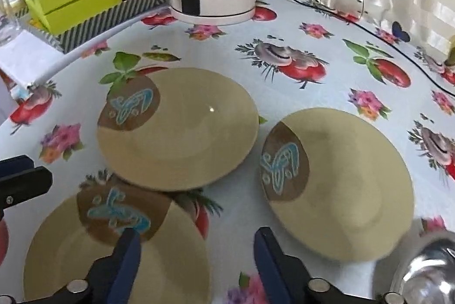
Would cropping away the left half of this picture keep the part of the green box at (x=70, y=1) in view?
Answer:
No.
If you push the green box at (x=70, y=1) toward the centre of the photo, on which side of it are you, right or left?
Answer:
Left.
